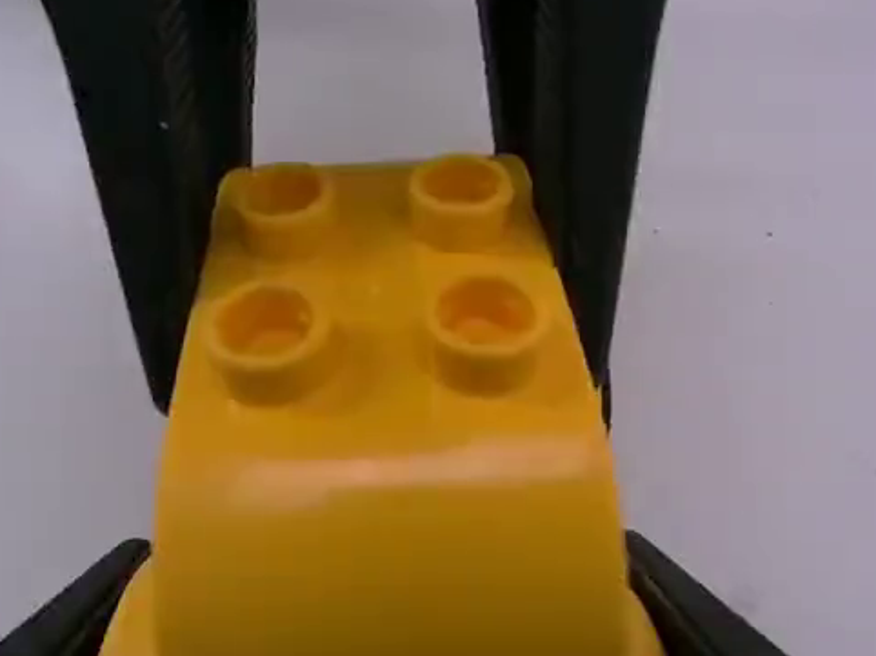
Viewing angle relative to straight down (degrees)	44
